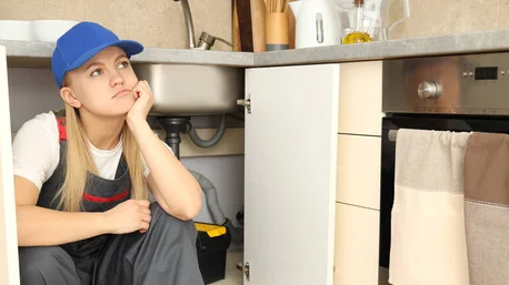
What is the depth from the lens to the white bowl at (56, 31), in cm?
177.6
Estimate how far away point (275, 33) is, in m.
2.156
